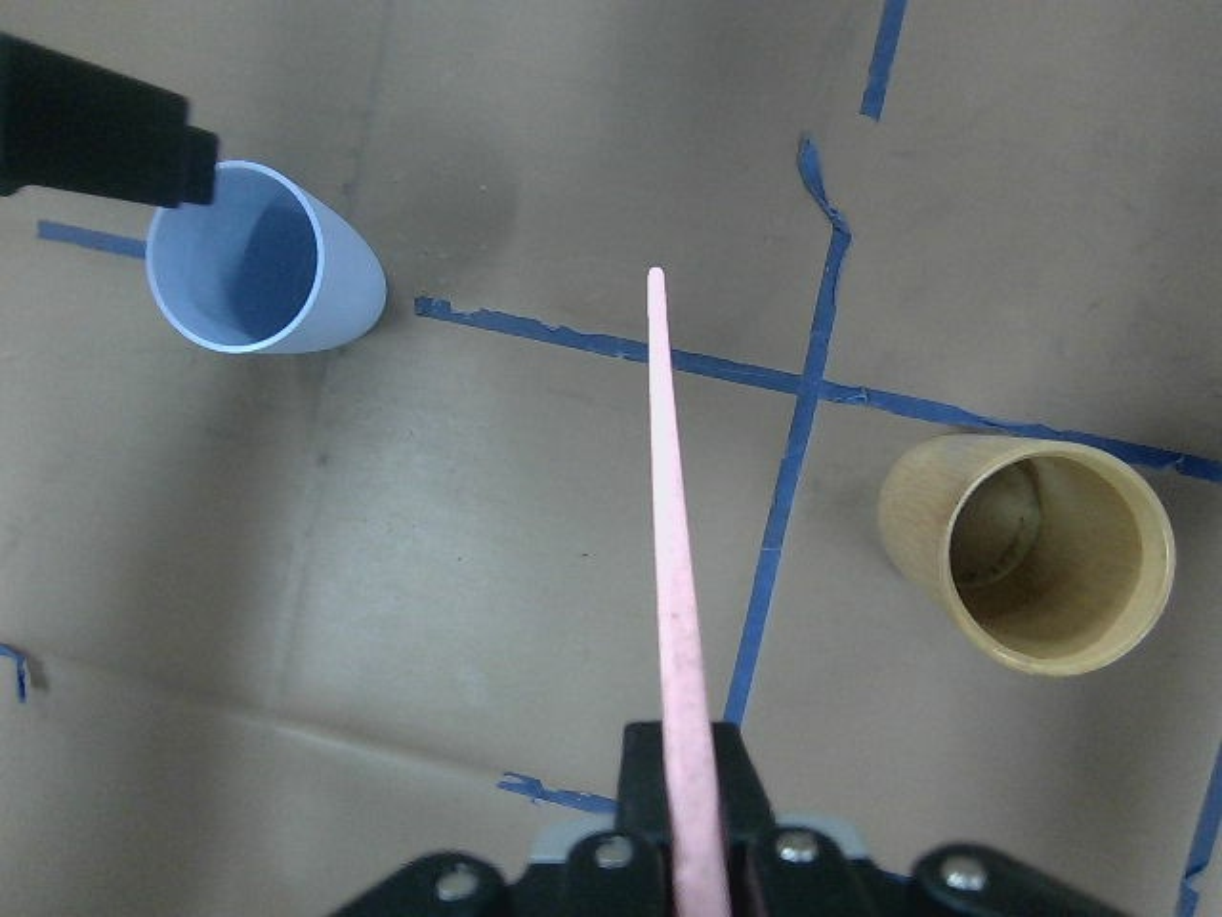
For the cup at pixel column 1037, row 539, the width is 7.9 cm.
The estimate for the length of the cup at pixel column 1037, row 539 is 11.9 cm.
The cup at pixel column 1037, row 539 appears at a camera distance of 41.9 cm.
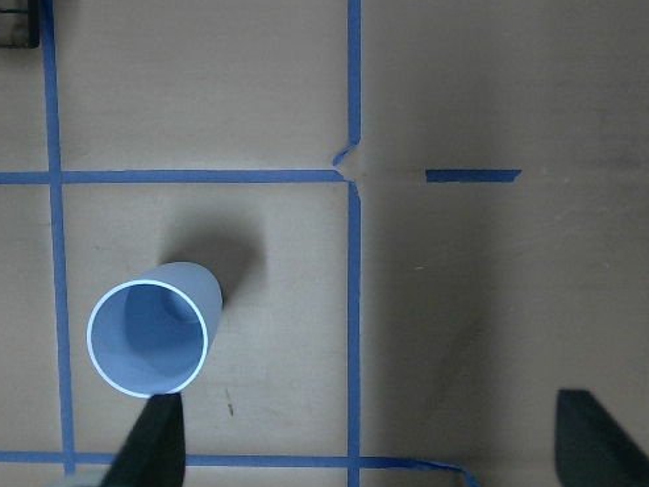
The cup at pixel column 152, row 331 appears at a camera distance of 46.8 cm.
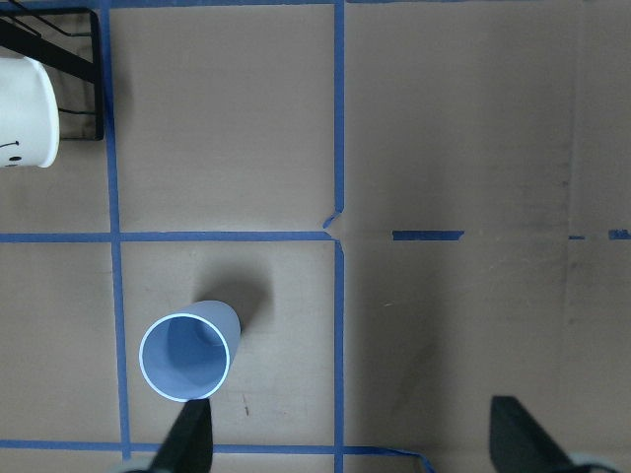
The cup at pixel column 187, row 352 appears at a camera distance of 46.8 cm.
